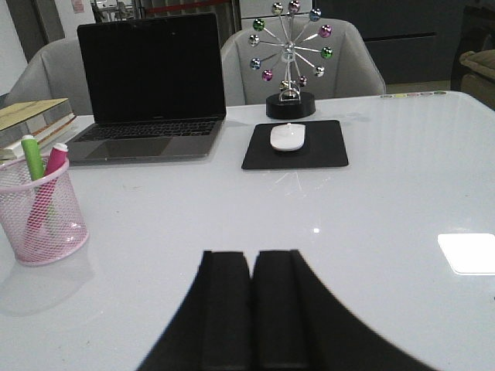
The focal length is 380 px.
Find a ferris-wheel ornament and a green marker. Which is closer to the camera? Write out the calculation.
Ferris-wheel ornament: pixel (295, 103), depth: about 77.2 cm
Green marker: pixel (29, 143), depth: about 43.8 cm
Depths: 43.8 < 77.2
Answer: green marker
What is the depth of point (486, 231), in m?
0.401
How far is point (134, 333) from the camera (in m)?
0.328
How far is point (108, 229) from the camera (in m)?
0.478
